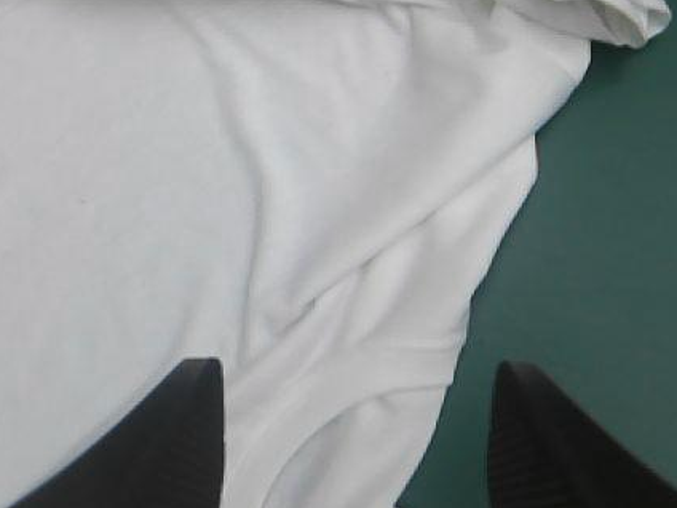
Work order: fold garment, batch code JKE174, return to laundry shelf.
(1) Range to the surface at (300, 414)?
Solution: 14.6in
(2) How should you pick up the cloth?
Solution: Pinch a fold gently and lift slowly.
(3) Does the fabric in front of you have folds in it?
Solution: Yes, it does.
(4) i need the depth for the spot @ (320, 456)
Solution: 14.5in
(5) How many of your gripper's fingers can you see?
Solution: Two gripper fingers are visible.
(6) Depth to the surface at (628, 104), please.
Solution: 15.0in
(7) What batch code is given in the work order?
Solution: JKE174
